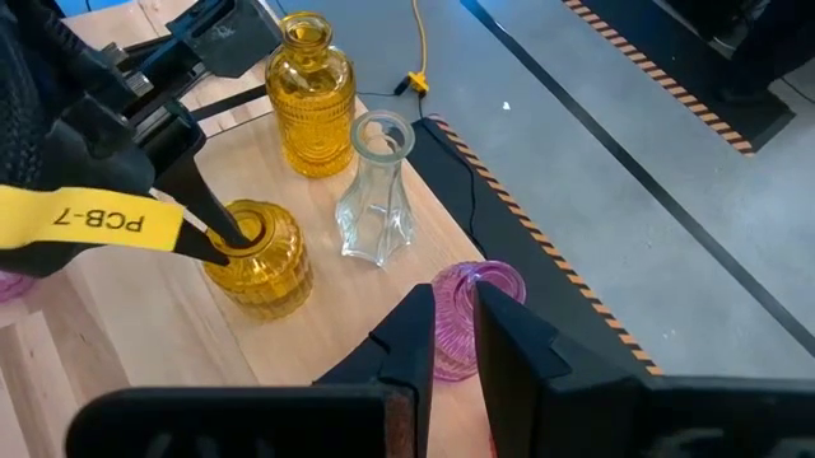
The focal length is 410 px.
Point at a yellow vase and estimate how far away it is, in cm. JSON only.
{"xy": [310, 70], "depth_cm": 27.6}
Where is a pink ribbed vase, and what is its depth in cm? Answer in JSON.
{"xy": [453, 281], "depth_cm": 22.2}
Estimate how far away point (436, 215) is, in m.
0.360
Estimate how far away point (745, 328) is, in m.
1.472
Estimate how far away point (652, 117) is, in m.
1.891
